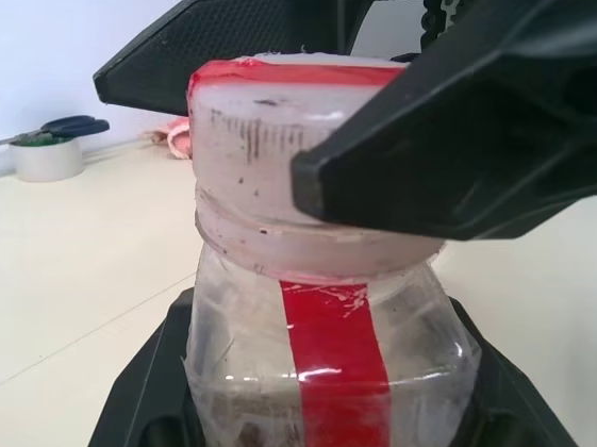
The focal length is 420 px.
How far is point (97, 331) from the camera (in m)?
0.28
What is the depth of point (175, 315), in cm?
7.3
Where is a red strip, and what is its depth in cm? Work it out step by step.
Location: (334, 344)
Opposite edges: (303, 399), (388, 388)
Size in pixels = √((388 − 303)² + (399 − 388)²) = 86 px
Real size ≈ 1.1 cm
Distance from the camera = focal length × real size / size in pixels = 420 × 1.1 / 86 = 5.4 cm
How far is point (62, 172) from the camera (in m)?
0.55
